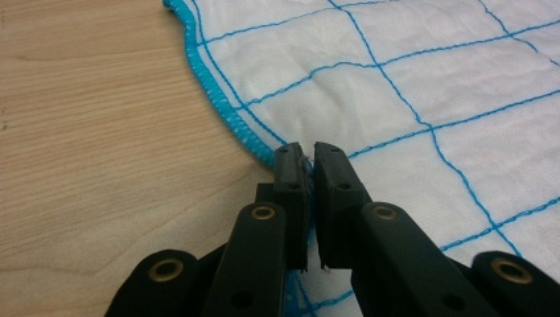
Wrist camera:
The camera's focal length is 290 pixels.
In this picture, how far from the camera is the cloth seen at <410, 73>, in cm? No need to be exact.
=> 15 cm
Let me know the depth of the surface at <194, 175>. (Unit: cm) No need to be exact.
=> 11 cm
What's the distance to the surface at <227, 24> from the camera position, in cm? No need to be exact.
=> 16 cm
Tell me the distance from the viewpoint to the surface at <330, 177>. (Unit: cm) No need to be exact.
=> 8 cm
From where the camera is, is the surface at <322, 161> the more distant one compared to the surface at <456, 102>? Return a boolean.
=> False
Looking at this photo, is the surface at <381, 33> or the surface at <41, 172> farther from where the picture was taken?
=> The surface at <381, 33>
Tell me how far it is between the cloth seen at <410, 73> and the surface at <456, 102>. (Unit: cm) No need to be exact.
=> 3 cm
